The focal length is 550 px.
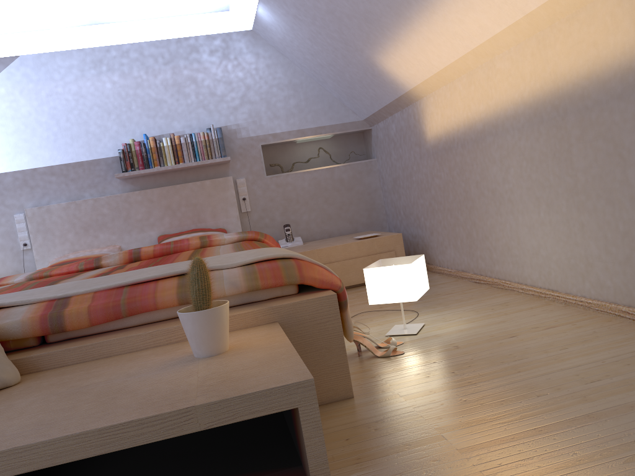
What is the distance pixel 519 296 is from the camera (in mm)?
2868

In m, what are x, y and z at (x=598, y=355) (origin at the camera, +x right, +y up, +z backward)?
(0.94, -0.39, -1.85)

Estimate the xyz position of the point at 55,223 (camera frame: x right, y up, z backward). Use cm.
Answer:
(-209, 12, -438)

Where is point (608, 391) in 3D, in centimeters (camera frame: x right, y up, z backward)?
(82, -44, -156)

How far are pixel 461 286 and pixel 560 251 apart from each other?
91 cm

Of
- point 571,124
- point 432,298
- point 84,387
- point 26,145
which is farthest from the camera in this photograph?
point 26,145

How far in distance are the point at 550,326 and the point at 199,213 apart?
121 inches

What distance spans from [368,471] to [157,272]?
108 centimetres

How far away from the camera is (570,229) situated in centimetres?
246

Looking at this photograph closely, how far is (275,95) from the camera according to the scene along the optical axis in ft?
15.7

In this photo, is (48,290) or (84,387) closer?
(84,387)

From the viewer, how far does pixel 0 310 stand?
182 cm

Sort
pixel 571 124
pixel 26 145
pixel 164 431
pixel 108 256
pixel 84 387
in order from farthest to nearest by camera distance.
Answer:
pixel 26 145
pixel 108 256
pixel 571 124
pixel 84 387
pixel 164 431

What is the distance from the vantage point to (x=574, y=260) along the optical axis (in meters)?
2.47

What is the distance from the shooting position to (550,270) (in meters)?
2.66

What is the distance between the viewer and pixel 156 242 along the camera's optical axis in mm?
4533

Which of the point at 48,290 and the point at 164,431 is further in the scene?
the point at 48,290

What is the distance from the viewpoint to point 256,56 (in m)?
4.74

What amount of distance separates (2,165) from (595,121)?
4.23 meters

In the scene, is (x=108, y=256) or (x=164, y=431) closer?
(x=164, y=431)

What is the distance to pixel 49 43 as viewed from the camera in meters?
4.42

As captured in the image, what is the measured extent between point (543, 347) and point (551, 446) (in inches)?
30.1

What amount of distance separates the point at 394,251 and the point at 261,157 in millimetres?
1511
